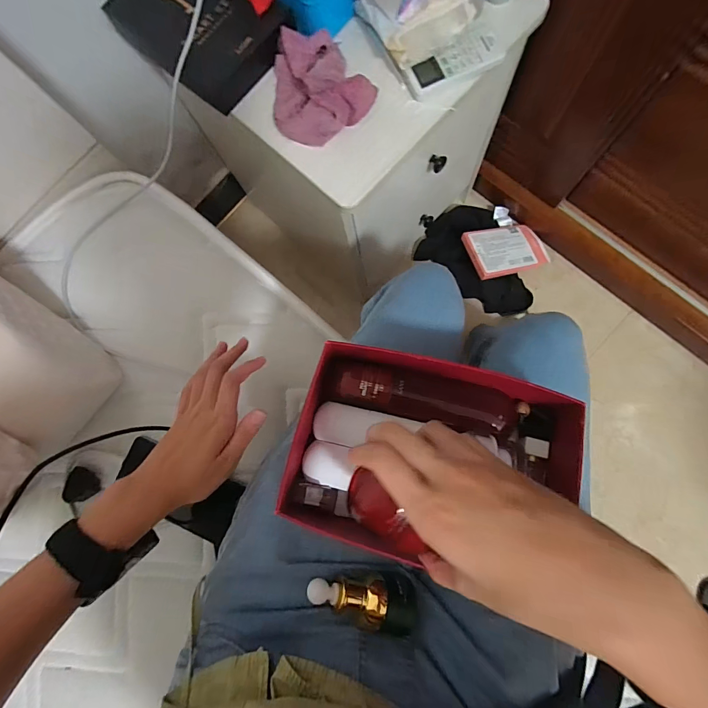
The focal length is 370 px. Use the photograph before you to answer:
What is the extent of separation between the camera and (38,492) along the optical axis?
1.460 ft

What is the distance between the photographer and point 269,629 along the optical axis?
31.0cm

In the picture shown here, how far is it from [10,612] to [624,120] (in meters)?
0.967

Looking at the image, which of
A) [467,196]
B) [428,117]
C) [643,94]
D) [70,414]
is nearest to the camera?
[70,414]

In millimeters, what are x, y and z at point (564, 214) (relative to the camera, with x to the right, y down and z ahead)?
(486, -323, 859)

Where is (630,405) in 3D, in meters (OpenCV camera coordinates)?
(0.662, 0.122, 0.890)

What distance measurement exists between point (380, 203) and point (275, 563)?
1.669 feet

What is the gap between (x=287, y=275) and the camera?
107.6 centimetres

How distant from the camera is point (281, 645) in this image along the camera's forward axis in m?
0.304

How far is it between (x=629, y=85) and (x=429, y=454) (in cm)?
70.6

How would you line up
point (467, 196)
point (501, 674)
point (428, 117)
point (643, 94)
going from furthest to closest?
point (467, 196)
point (643, 94)
point (428, 117)
point (501, 674)

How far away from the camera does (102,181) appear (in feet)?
1.685

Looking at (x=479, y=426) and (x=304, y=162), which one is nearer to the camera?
(x=479, y=426)

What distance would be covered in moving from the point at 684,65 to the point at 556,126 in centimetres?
20.4

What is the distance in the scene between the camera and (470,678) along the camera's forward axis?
0.986 feet

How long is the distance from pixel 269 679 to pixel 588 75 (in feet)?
2.877

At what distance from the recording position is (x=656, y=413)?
2.829 feet

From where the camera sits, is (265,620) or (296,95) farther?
(296,95)

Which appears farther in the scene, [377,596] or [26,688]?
[26,688]

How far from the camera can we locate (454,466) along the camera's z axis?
21.1 centimetres

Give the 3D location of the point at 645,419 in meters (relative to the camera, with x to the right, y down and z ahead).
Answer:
(0.683, 0.155, 0.871)

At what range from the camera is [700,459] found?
823mm

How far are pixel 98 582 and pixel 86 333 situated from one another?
0.319m
